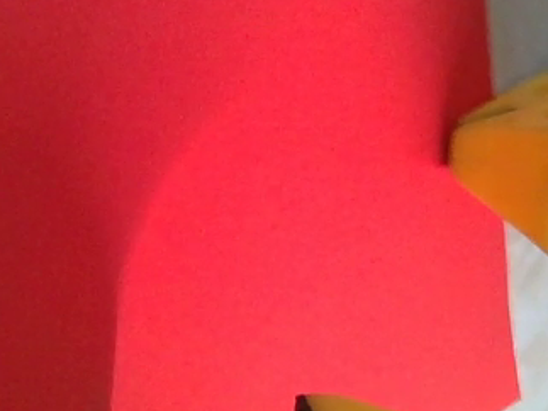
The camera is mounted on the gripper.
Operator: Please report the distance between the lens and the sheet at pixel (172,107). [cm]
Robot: Approximately 13.4 centimetres
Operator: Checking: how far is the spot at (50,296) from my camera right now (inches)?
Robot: Approximately 4.9 inches
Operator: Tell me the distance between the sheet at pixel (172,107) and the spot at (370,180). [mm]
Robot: Approximately 62 millimetres
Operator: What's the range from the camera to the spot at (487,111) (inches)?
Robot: Approximately 7.4 inches
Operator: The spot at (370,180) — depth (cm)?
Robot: Approximately 17.4 centimetres
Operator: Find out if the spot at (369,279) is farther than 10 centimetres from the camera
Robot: Yep
